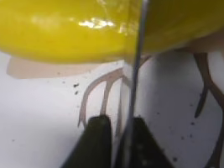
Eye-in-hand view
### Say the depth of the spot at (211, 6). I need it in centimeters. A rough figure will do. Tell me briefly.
Looking through the camera, the spot at (211, 6) is about 13 centimeters away.

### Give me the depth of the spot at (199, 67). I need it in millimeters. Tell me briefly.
In camera coordinates, the spot at (199, 67) has a depth of 154 millimeters.

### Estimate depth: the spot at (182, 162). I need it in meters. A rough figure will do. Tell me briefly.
The spot at (182, 162) appears at a camera distance of 0.16 meters.

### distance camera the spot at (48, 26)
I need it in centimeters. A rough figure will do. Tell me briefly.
Relative to the camera, the spot at (48, 26) sits at a depth of 13 centimeters.

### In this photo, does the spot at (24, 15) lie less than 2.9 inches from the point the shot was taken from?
No.

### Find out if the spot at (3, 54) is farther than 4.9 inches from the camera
Yes.

